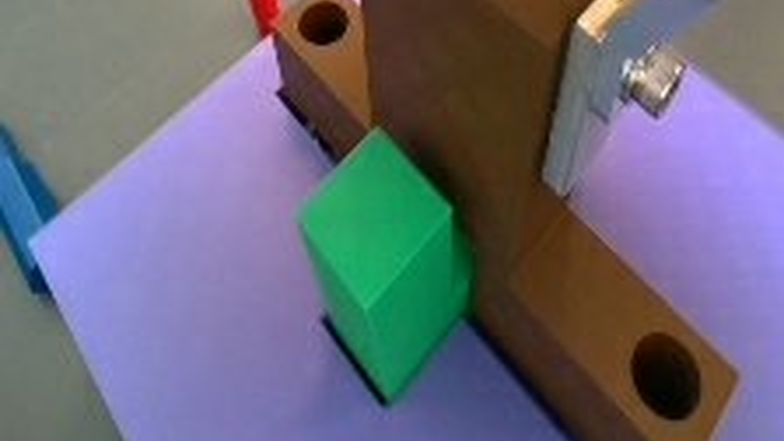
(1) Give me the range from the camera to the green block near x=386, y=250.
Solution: 5.5 in.
